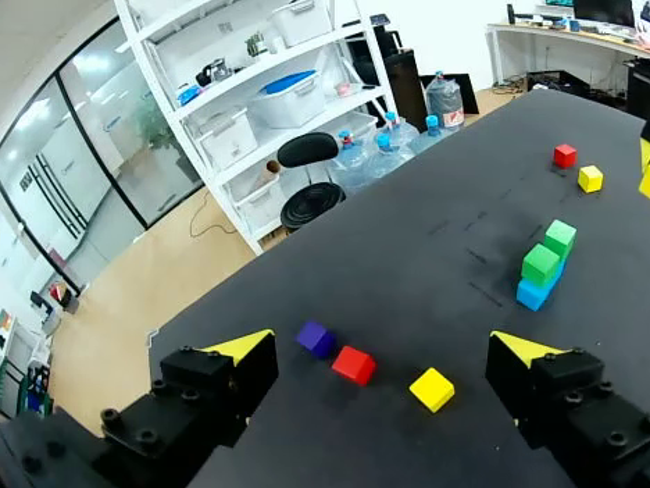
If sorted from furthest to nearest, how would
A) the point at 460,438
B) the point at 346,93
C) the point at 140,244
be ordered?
the point at 140,244 → the point at 346,93 → the point at 460,438

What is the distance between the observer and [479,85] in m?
2.196

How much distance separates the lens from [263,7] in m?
1.339

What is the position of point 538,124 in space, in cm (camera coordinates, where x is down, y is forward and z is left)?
(-26.6, 47.9, -46.0)

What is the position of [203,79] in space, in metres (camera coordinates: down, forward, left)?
(-0.802, 1.230, 0.658)

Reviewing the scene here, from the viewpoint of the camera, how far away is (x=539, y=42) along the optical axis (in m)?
1.826

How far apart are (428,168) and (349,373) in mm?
392

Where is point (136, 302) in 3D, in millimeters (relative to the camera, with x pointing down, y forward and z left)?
(487, 2023, 1579)

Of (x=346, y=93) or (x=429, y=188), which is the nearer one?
(x=429, y=188)

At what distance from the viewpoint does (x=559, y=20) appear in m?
1.242

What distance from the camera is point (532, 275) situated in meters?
0.239

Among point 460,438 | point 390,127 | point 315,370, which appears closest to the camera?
point 460,438

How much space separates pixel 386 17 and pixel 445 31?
686mm

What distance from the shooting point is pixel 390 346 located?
12.06 inches

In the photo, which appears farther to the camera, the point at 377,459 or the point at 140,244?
the point at 140,244

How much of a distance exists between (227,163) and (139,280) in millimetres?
1609

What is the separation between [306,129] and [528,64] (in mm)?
2636

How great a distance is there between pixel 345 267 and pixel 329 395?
184mm

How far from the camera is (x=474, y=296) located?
0.302 m

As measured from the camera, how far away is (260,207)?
5.285 ft

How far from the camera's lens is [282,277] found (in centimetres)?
45.4

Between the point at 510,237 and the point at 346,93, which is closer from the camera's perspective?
the point at 510,237

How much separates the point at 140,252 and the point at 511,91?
4.000 meters
